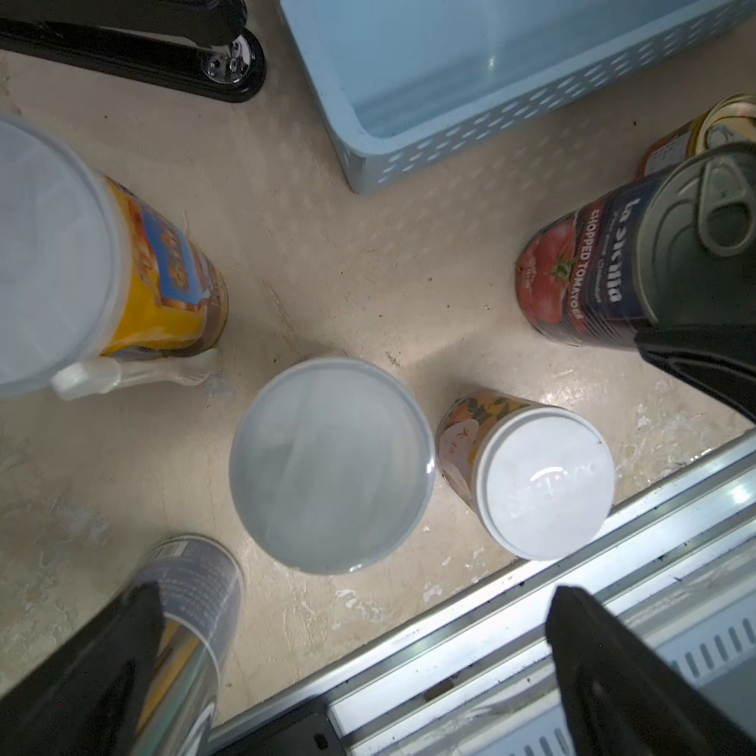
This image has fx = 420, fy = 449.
- Gripper needs to face the blue basket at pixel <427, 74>. What's the shift across and up/down in cm?
- Right by 3.8 centimeters and up by 11.9 centimeters.
- how much further does the gripper need to advance to be level with the blue basket
Give it in cm.
- 22.4 centimeters.
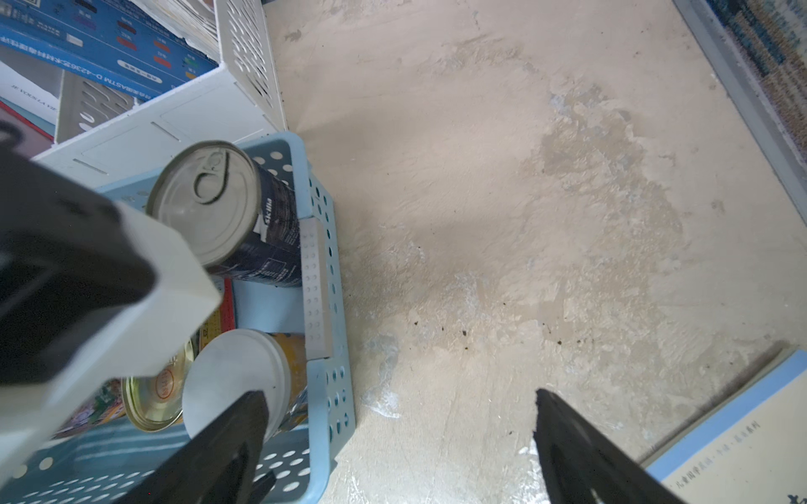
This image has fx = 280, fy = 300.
- Gripper needs to face the light blue basket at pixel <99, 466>. What's the shift across and up/down in cm?
- Left by 26.8 centimeters and down by 18.6 centimeters.
- how much further does the gripper need to advance to be level with the light blue basket
Give it in cm.
- 8.0 centimeters.
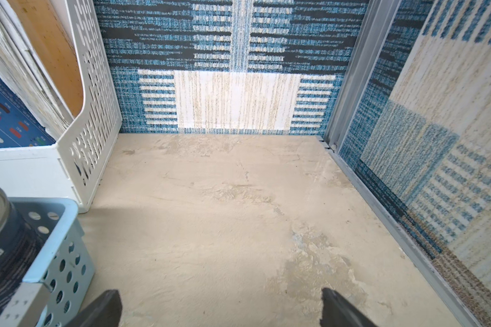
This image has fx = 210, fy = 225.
- how much further does the gripper need to advance to be level with the basket at pixel <60, 169>
Give it in cm.
- 14.8 centimeters.
